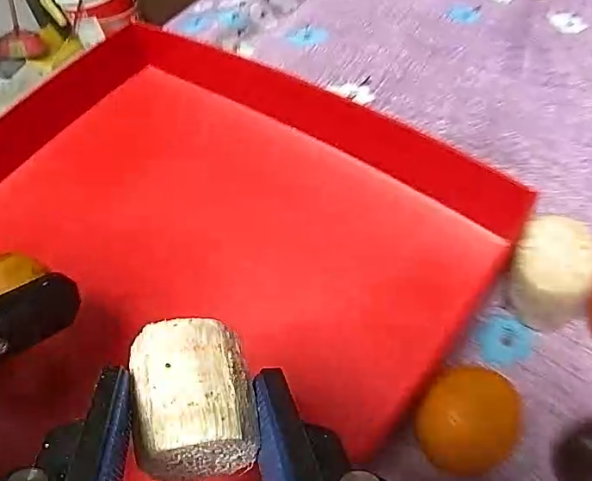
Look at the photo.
### Which has the larger distance to the camera, the point at x=564, y=70 or the point at x=534, y=417?
point at x=564, y=70

### Say the depth of the point at x=416, y=356. Measure in m.
0.181

### Is the camera closer to the point at x=561, y=86 than to the point at x=426, y=166? Write 1 for yes and 0 for no.
0

### So how far away from us is the point at x=135, y=156 in this picture (m)?
0.254

